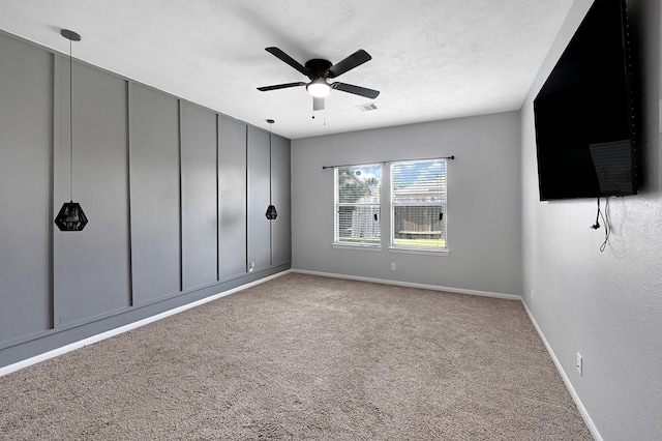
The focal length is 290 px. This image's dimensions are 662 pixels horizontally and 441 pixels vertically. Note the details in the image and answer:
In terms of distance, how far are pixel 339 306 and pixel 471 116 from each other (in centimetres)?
346

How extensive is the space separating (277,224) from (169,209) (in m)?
2.26

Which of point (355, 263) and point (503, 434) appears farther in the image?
point (355, 263)

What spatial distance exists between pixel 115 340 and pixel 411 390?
115 inches

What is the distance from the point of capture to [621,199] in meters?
1.42

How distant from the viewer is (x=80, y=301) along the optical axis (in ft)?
9.33

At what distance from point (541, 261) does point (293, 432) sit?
9.23 feet

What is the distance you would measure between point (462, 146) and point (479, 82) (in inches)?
53.4

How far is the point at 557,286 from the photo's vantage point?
2459mm

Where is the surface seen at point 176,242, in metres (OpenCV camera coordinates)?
(-1.99, 0.29, 3.79)

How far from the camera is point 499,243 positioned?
4367 millimetres

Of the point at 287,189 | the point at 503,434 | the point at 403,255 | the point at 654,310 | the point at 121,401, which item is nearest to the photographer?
the point at 654,310

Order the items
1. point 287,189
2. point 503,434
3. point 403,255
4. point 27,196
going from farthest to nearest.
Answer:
point 287,189, point 403,255, point 27,196, point 503,434

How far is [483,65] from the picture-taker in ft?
9.68

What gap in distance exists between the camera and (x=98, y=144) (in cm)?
298

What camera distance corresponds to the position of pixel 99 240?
2996 mm

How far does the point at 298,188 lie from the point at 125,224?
3239mm

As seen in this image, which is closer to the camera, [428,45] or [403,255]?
[428,45]

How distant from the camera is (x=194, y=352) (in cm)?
272

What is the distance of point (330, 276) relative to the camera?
566 centimetres

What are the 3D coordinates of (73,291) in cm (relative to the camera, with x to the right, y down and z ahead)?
(-244, 67, 279)

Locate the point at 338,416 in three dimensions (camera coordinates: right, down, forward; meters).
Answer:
(0.05, 1.25, 1.88)

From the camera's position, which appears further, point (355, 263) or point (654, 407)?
point (355, 263)
